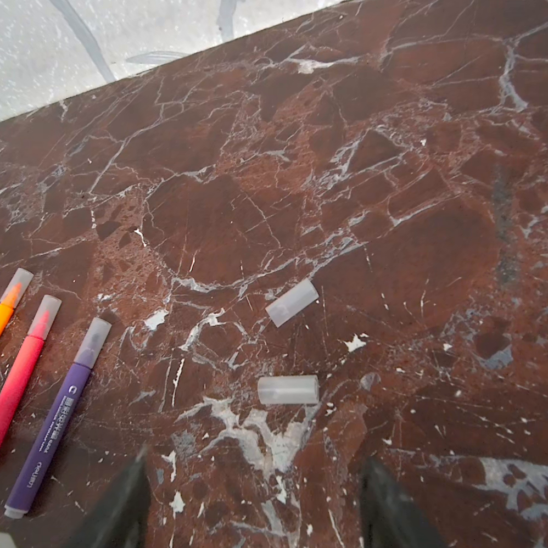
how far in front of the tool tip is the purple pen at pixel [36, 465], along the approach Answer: 0.109 m.
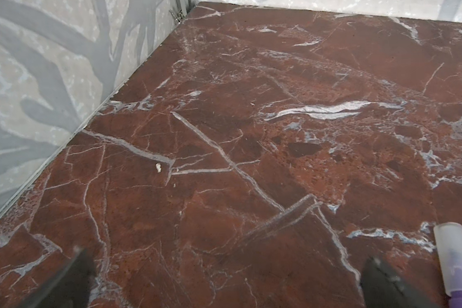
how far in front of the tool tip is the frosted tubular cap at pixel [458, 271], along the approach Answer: 0.036 m.
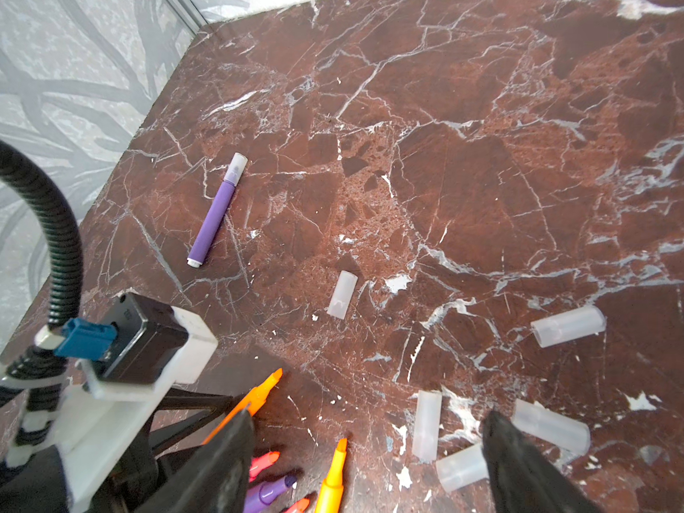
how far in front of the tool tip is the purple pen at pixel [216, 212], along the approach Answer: 0.255 m.
